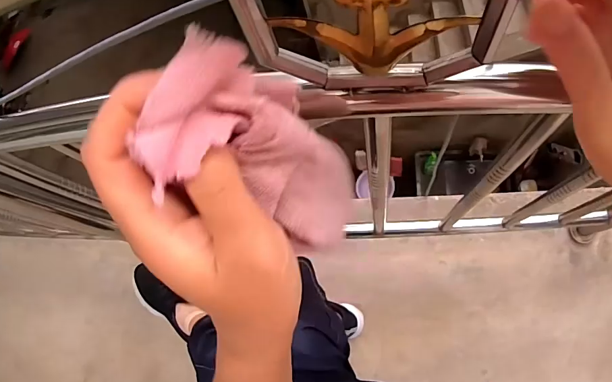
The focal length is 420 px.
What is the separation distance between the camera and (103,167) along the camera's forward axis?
0.131 m

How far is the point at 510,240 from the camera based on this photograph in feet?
2.938

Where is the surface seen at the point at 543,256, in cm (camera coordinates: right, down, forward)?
(56.7, 16.0, 87.3)

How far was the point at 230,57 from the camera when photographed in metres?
0.127

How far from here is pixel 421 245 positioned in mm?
925

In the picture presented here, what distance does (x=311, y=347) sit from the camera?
18.23 inches

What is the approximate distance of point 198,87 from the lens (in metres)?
0.125

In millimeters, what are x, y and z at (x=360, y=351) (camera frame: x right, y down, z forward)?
(120, 364, 887)

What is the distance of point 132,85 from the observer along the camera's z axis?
126mm

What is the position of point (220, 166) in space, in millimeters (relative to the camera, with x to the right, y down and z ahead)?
(-29, -8, 142)

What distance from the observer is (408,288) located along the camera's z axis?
36.51 inches

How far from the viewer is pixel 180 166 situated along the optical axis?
134 mm
